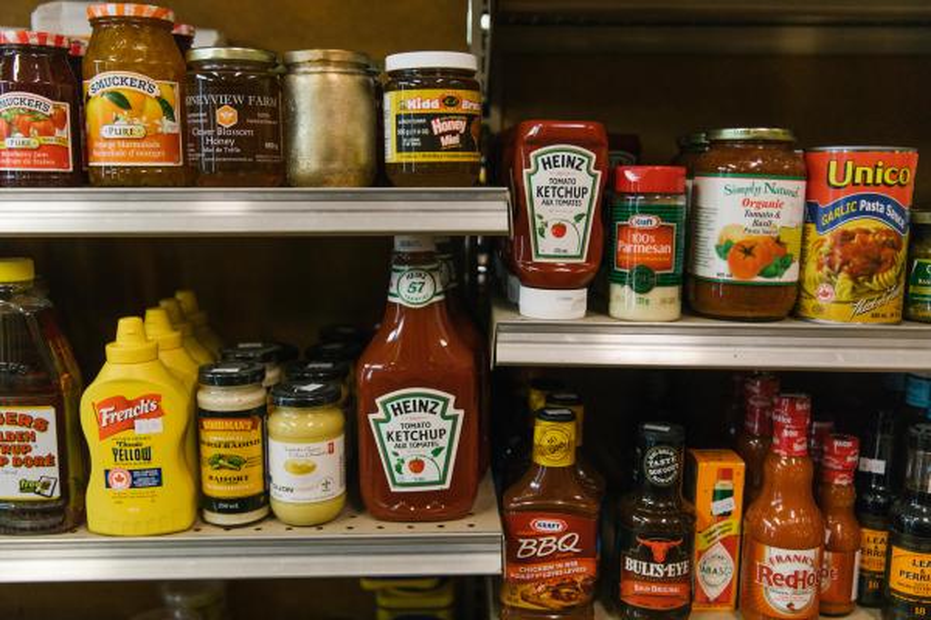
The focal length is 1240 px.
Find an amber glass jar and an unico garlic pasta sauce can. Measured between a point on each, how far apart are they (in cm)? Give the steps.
Amber glass jar: at (747, 225), depth ≈ 101.2 cm
Unico garlic pasta sauce can: at (855, 233), depth ≈ 101.5 cm
Difference across the image ≈ 9.0 cm
Depth difference = 101.5 - 101.2 = 0.3 cm
Total distance = √(difference across the image² + depth difference²) = √(9.0² + 0.3²) = 9.0 cm
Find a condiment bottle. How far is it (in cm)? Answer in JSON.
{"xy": [416, 400], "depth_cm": 104.4}
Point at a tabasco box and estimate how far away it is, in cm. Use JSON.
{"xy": [716, 526], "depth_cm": 109.2}
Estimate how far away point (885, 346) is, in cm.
101.1
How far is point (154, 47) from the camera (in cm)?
100.5
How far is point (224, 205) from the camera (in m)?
0.979
